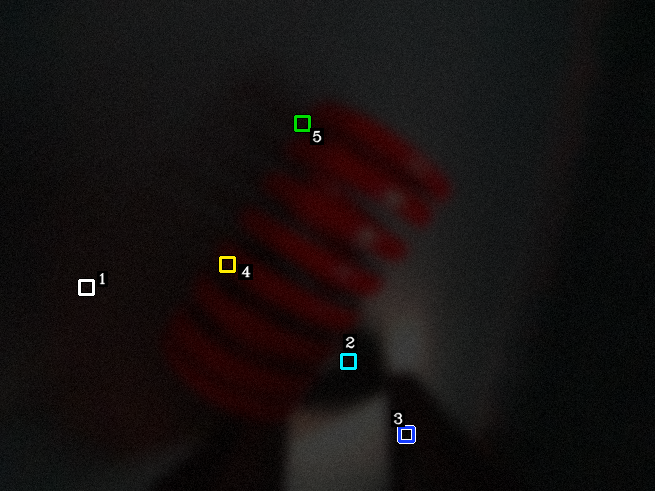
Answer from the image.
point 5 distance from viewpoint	8.4 cm
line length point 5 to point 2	5.6 cm
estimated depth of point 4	6.3 cm
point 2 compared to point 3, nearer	Point 3
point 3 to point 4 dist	4.2 cm
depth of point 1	8.2 cm
